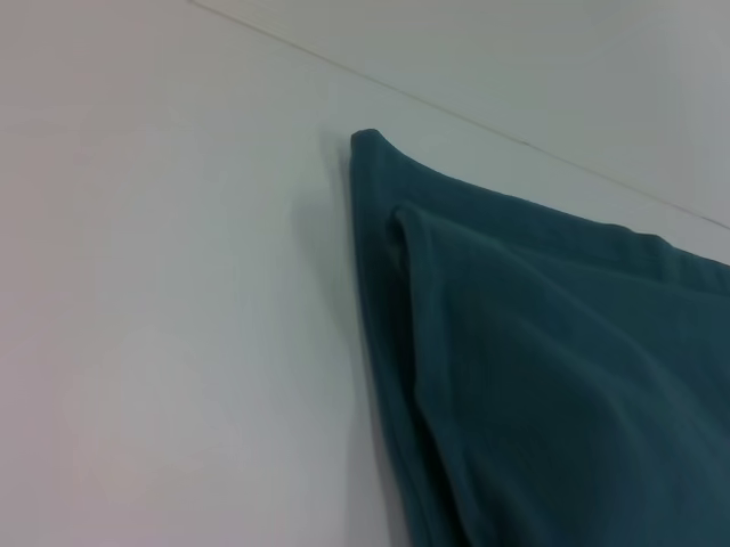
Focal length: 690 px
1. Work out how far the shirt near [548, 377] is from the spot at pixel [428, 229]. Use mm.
approximately 74 mm
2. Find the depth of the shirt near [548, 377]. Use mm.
approximately 265 mm
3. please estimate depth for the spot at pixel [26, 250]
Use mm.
approximately 202 mm
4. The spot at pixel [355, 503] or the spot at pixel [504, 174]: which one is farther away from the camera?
the spot at pixel [504, 174]
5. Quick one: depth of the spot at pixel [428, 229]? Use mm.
approximately 283 mm
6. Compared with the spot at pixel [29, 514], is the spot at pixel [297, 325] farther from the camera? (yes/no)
yes
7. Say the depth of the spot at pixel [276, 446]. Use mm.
approximately 206 mm
